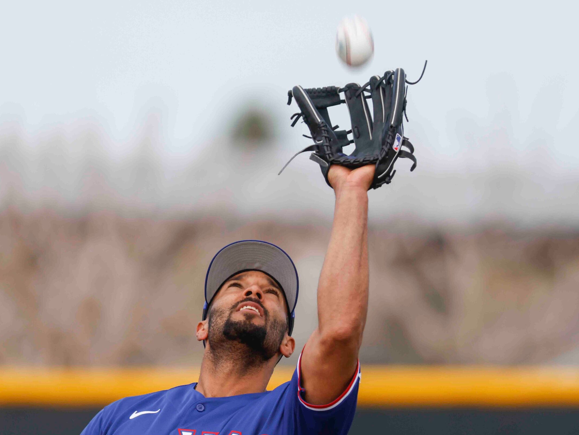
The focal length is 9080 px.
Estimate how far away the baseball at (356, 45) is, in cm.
1525.9
